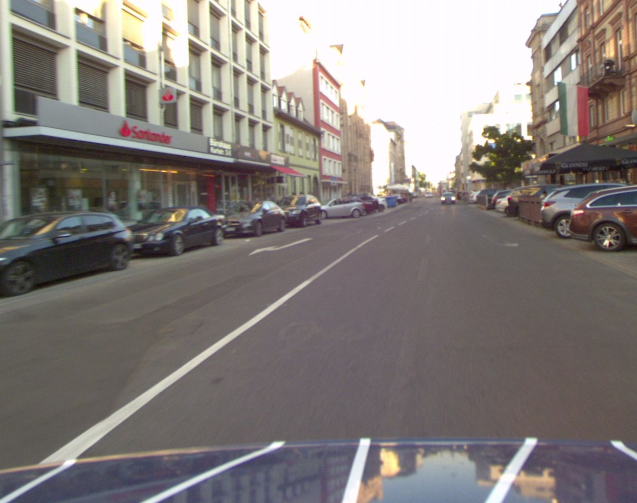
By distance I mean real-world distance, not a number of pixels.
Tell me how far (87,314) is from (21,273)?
6.79 ft

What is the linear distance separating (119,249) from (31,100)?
745 cm

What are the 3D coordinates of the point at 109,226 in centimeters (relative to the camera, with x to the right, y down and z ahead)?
(-463, -61, 1162)

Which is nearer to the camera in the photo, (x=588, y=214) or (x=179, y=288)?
(x=179, y=288)

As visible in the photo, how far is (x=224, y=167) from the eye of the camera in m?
28.5

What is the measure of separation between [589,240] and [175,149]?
16.6 metres

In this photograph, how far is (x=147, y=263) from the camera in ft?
46.0

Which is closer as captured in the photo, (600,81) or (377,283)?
(377,283)

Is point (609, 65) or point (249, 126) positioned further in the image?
point (249, 126)

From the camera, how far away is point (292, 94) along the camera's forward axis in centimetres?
4490

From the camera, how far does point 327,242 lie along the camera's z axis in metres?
17.1

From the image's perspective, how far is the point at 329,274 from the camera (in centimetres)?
1025

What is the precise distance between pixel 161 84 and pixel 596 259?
19146 millimetres

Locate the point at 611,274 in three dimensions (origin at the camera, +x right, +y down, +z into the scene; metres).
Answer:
(5.47, 0.44, 8.72)

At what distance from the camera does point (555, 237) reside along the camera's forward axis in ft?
50.8

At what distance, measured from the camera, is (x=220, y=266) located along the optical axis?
1241 cm

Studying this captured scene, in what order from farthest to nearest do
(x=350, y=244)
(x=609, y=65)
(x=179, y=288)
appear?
(x=609, y=65), (x=350, y=244), (x=179, y=288)

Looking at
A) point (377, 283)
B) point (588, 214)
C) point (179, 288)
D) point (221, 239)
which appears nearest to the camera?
point (377, 283)

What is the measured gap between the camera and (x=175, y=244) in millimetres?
14037

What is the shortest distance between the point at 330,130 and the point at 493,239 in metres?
41.2

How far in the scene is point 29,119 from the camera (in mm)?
15284

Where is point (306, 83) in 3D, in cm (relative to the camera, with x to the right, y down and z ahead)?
(-107, -1761, 5002)

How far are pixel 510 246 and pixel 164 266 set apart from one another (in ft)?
31.2
